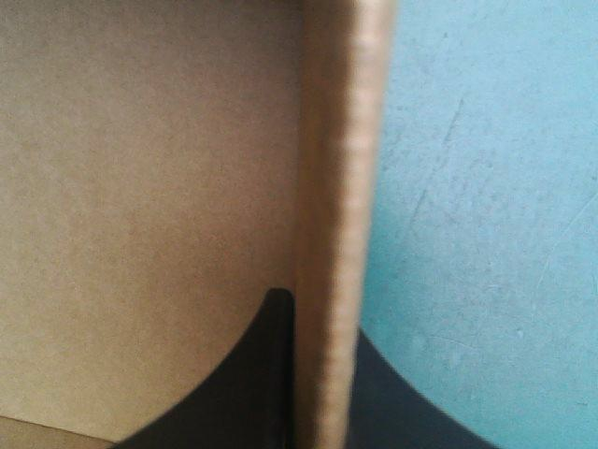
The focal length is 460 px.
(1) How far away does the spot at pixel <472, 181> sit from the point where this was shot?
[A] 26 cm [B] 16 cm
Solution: A
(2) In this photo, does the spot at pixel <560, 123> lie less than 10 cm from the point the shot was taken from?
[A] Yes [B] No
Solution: B
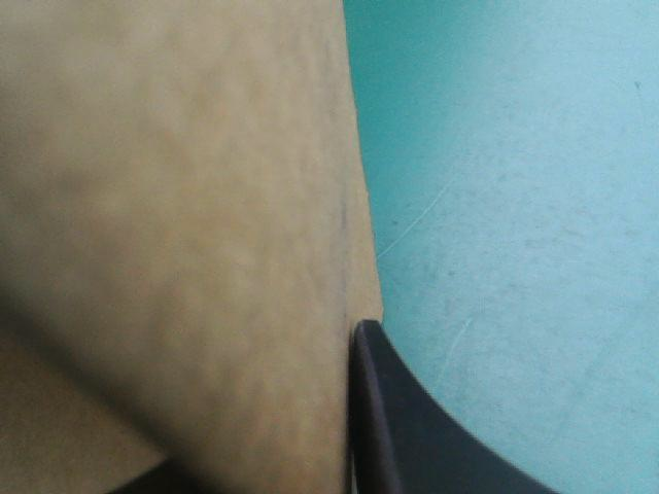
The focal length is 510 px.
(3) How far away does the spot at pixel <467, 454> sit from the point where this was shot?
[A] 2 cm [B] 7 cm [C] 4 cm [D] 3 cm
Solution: B
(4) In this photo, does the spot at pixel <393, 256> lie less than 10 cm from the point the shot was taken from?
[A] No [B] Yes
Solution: A
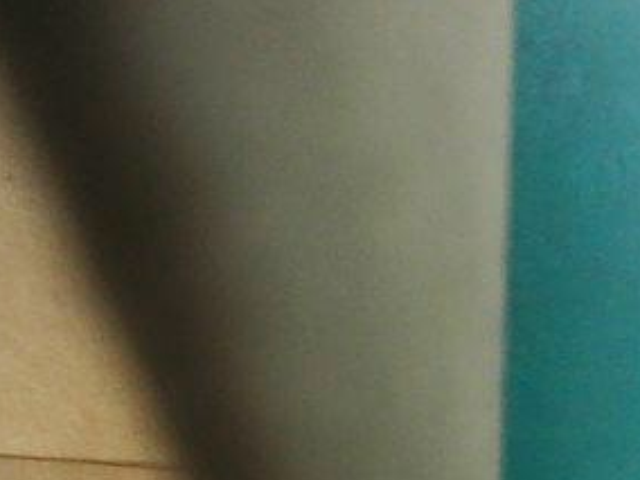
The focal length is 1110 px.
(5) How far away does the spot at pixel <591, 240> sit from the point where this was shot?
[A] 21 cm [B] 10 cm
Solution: A
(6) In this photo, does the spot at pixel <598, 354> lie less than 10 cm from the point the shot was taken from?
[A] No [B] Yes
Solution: A
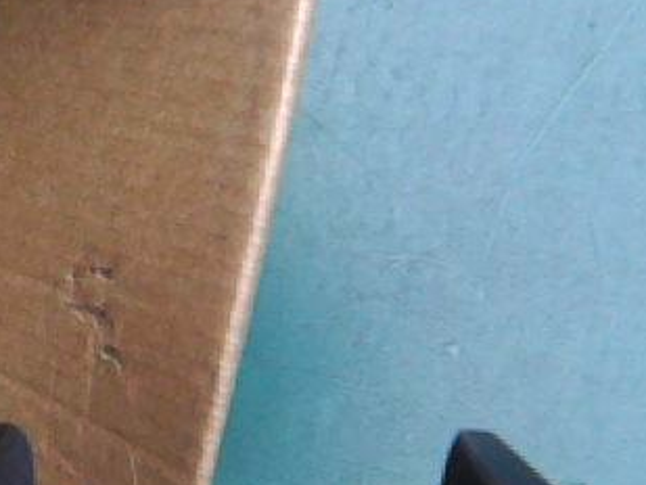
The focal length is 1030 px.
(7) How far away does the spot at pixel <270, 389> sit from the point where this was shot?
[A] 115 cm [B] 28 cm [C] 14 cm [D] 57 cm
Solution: B
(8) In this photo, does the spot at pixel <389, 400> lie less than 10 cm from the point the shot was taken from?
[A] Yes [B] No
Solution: B
